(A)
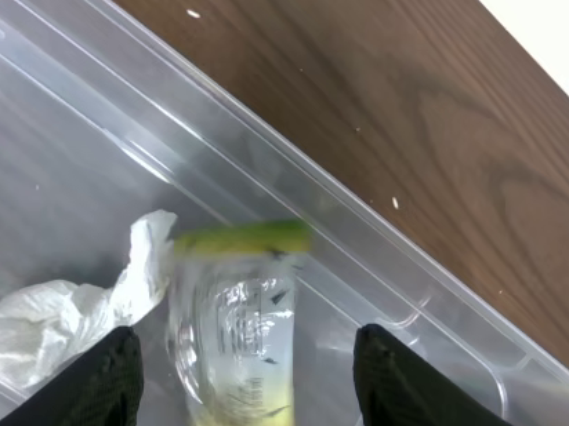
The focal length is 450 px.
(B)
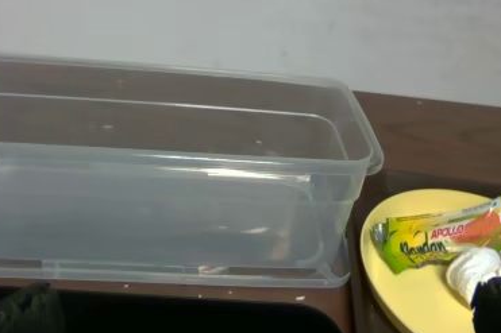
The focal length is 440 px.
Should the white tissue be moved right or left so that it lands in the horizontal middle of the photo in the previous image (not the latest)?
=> right
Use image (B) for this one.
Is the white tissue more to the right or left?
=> right
